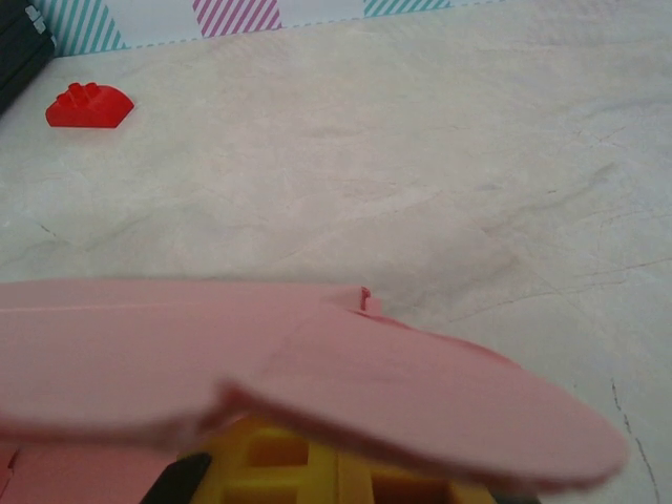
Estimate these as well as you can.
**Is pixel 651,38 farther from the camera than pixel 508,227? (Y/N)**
Y

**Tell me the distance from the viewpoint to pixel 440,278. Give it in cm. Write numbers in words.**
twenty centimetres

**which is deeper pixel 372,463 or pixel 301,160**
pixel 301,160

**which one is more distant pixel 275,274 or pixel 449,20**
pixel 449,20

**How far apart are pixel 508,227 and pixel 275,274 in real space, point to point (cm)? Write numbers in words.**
thirteen centimetres

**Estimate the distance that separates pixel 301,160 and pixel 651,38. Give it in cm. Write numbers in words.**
twenty-nine centimetres

